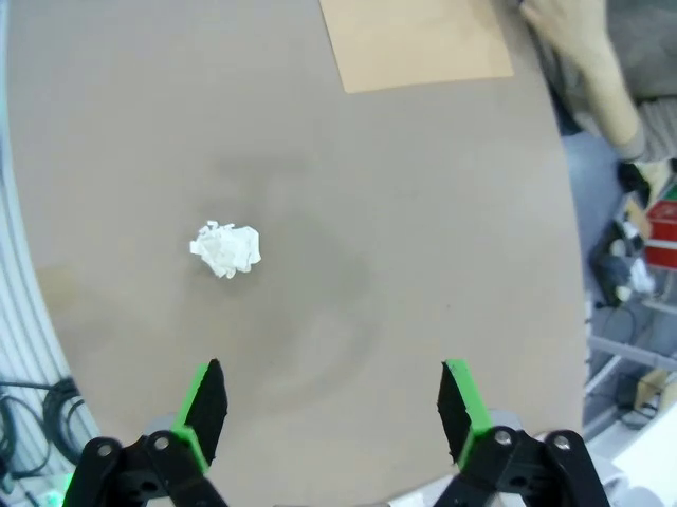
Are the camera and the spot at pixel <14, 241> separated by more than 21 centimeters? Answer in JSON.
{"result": true}
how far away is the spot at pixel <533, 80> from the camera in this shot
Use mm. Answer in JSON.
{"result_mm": 383}
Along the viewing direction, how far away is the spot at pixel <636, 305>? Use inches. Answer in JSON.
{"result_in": 67.9}
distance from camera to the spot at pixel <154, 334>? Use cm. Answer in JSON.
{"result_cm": 32.3}
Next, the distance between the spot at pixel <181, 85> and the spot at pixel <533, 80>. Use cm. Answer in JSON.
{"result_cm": 38.8}
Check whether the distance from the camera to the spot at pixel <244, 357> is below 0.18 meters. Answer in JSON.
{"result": false}
